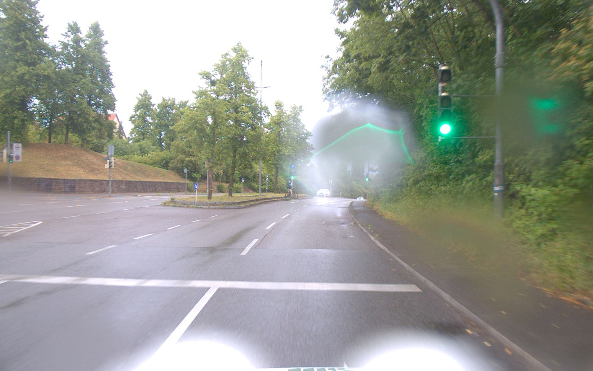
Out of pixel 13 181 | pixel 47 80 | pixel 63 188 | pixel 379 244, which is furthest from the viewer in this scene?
pixel 47 80

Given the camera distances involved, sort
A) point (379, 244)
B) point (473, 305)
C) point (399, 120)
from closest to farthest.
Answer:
point (473, 305)
point (379, 244)
point (399, 120)

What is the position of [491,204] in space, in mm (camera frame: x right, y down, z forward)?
(4381, 491, 11511)

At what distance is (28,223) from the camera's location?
1628 centimetres

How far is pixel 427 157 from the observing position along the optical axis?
1786 cm

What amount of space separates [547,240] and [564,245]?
3.04 feet

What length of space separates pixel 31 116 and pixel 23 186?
16.3 metres

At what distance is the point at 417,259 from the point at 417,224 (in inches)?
253

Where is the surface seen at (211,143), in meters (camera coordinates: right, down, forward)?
(-5.82, -2.42, 32.35)

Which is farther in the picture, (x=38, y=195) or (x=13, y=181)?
(x=38, y=195)

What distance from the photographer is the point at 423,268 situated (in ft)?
28.6

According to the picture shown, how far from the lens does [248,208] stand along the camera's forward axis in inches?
1208

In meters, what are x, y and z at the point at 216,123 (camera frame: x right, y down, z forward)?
(-5.57, -3.70, 32.84)

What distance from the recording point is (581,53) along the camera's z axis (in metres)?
6.88

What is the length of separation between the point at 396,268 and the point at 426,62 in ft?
26.3

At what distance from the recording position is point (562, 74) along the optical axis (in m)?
7.75

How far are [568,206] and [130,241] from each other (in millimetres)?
9876

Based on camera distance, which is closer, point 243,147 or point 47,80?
point 243,147

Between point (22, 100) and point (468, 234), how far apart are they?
48511 millimetres

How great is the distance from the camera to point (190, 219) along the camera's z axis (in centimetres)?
2044

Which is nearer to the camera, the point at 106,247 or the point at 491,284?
the point at 491,284

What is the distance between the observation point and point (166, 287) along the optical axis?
7.32 meters

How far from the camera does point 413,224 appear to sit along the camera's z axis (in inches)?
638
